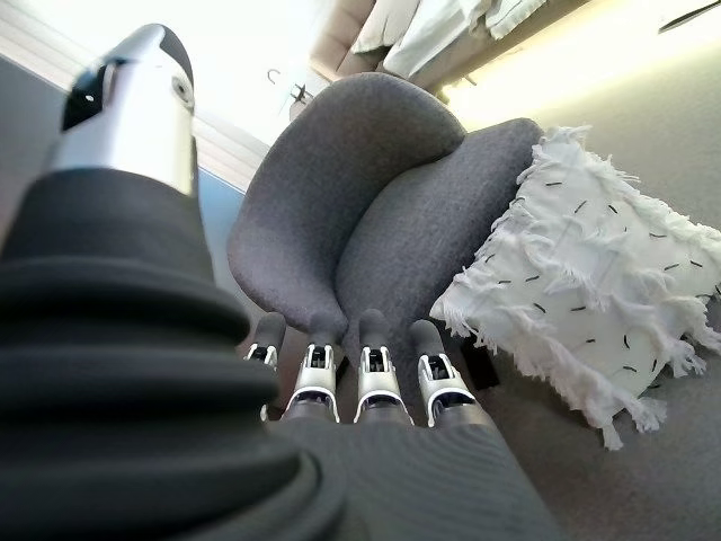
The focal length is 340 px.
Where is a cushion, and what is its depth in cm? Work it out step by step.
Location: (592, 298)
Opposite edges: (533, 377), (662, 202)
Apparent size = √((662 − 533)² + (377 − 202)²) = 217 px
Real size ≈ 36.9 cm
Distance from the camera = focal length × real size / apparent size = 340 × 36.9 / 217 = 57.8 cm
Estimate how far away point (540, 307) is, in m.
0.574
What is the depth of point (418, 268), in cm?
73.0
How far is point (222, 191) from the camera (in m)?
1.410
